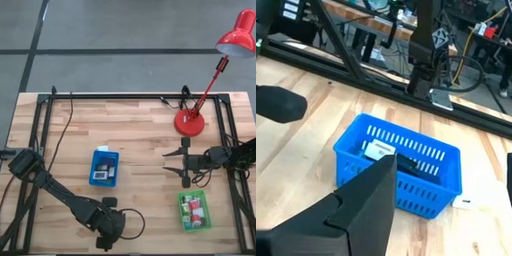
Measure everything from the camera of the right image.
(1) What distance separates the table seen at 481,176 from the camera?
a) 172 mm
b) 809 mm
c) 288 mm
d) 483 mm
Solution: d
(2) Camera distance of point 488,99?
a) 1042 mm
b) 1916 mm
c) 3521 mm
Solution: c
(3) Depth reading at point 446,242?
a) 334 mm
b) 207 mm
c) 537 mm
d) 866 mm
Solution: a
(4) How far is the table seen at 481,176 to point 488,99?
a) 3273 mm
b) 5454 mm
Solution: a
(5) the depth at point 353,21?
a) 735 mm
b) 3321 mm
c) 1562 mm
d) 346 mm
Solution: c
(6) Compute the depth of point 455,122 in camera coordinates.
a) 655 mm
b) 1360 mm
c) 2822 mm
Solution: a
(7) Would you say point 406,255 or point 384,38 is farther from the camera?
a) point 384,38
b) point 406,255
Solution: a
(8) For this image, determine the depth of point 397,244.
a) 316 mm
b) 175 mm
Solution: a
